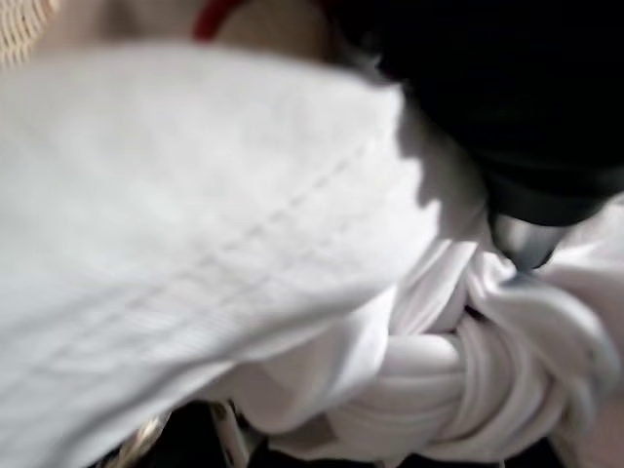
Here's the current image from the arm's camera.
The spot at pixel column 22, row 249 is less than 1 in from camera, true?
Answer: no
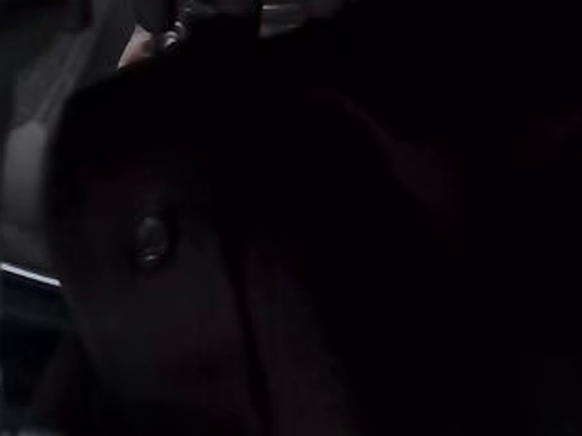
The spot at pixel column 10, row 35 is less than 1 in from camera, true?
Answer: no
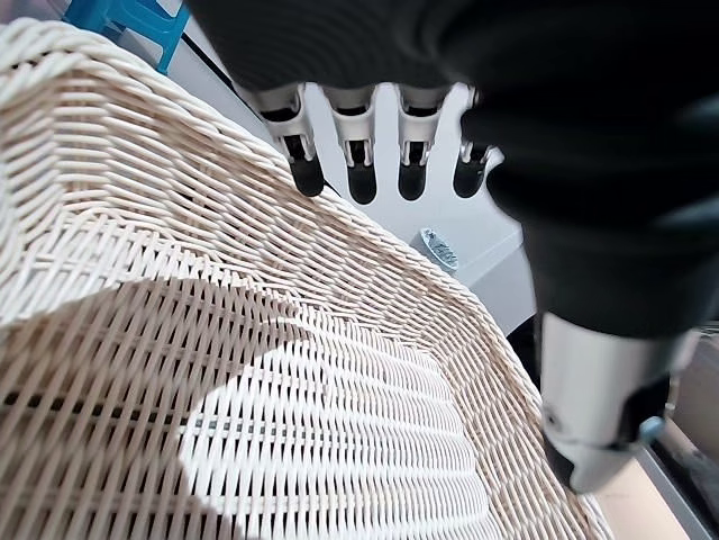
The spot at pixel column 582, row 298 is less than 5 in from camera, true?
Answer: yes
